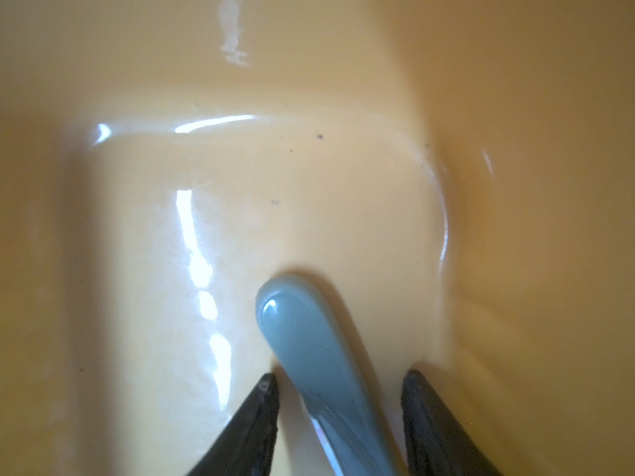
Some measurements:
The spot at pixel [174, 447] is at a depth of 10.4 cm.
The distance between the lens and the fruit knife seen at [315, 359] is 9.1 cm.
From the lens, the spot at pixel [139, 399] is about 10.1 cm away.
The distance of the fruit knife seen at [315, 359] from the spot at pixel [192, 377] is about 4.6 cm.
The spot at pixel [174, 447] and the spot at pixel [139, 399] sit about 2.1 cm from each other.
